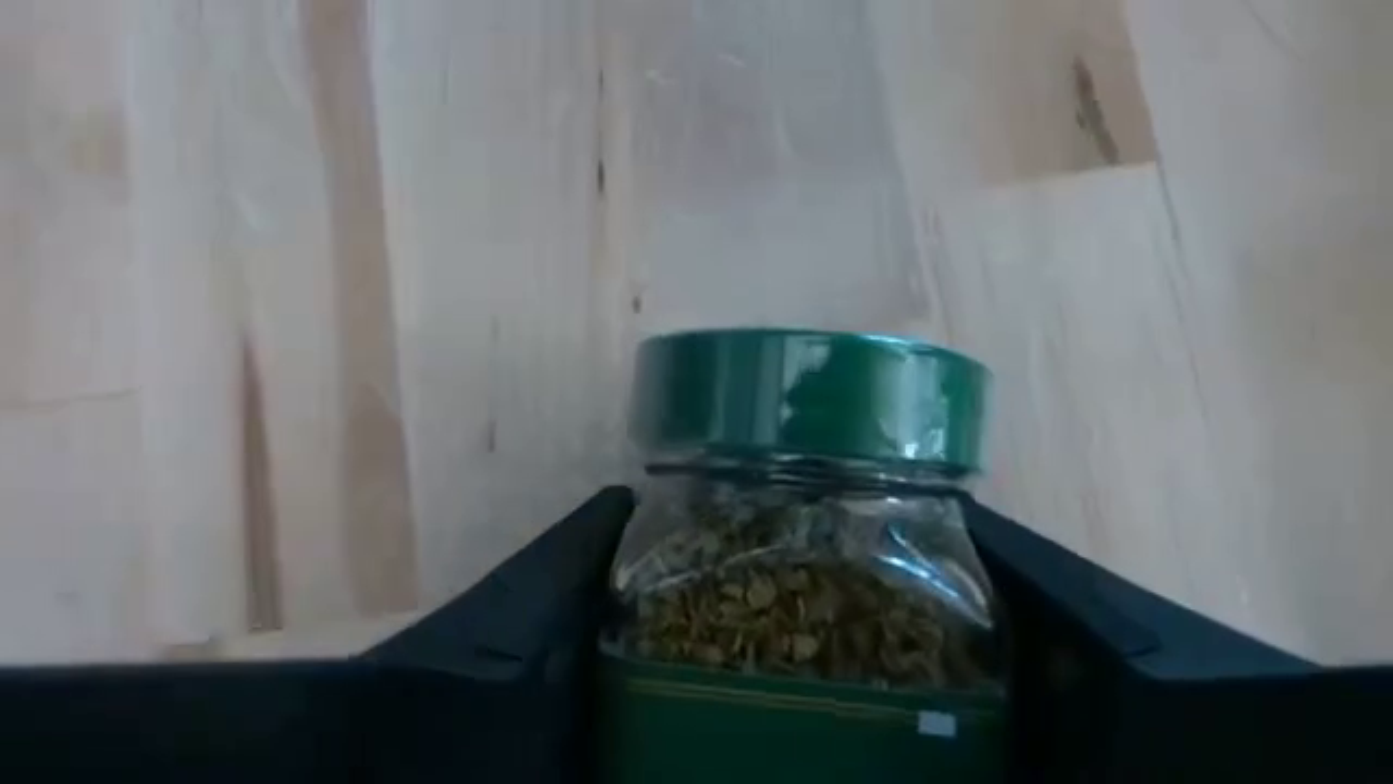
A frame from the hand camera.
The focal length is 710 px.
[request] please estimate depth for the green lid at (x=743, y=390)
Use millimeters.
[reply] Around 76 millimeters.
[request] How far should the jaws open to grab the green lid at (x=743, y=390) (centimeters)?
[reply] Probably around 1.3 centimeters.
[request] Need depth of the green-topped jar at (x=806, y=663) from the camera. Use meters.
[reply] Close to 0.070 meters.
